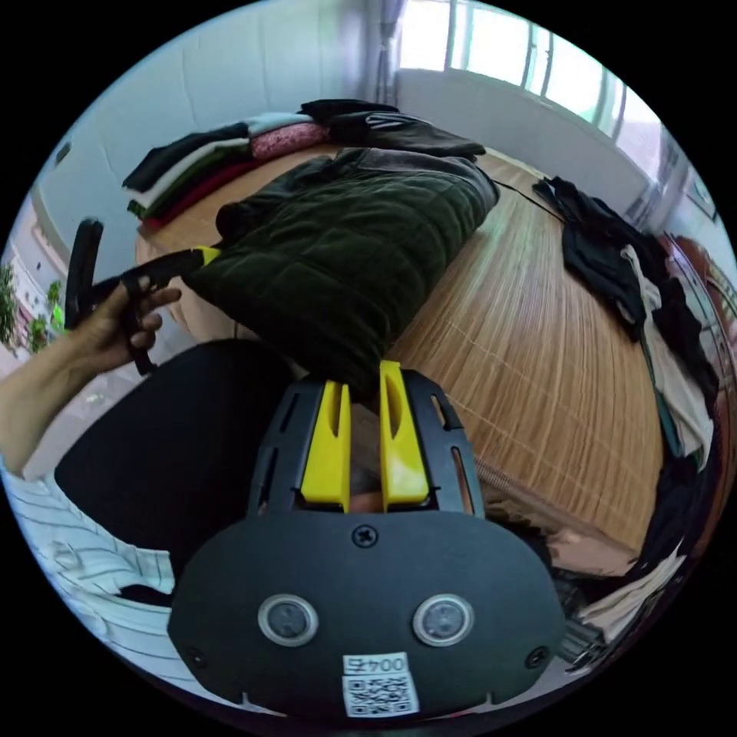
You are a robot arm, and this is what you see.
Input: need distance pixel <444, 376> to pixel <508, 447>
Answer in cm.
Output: 11 cm
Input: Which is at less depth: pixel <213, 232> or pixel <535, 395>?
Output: pixel <535, 395>
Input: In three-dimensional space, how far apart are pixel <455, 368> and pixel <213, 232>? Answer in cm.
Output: 54 cm
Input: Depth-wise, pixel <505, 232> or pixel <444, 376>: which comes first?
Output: pixel <444, 376>
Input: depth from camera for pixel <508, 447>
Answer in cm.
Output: 20 cm
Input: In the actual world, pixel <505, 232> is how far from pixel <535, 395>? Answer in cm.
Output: 36 cm
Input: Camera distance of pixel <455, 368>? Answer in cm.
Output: 23 cm
